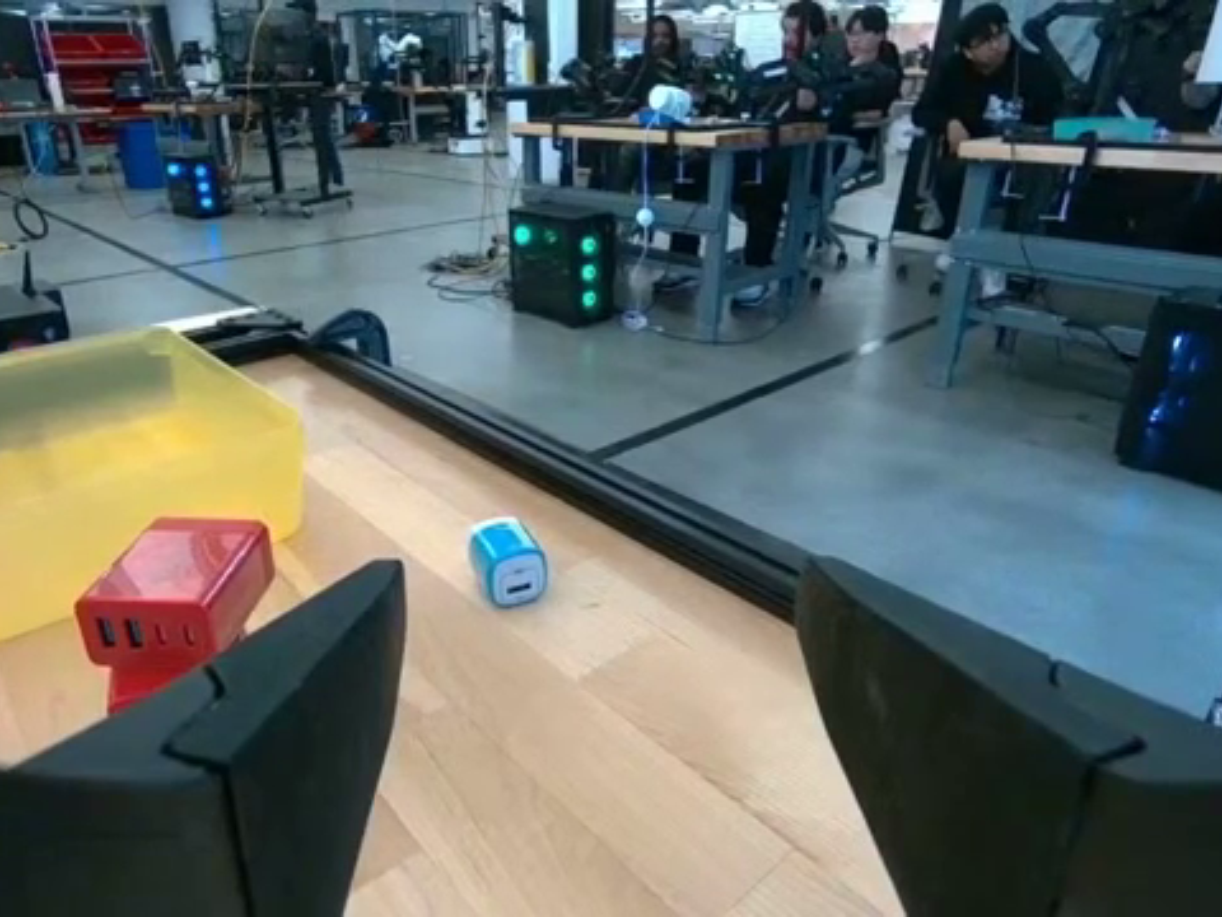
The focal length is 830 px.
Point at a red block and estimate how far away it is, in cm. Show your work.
Position in the image: (166, 607)
Edge pixels: (112, 669), (249, 521)
Size in the image = sqrt((249 - 112)^2 + (669 - 521)^2) = 202 px
True size ≈ 6.7 cm
Depth = focal length * true size / size in the image = 830 * 6.7 / 202 = 27.5 cm
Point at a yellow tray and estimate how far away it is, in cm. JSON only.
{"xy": [54, 444], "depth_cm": 57.9}
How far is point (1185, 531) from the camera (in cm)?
197.1
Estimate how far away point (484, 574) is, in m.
0.39
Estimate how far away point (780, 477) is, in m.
2.26
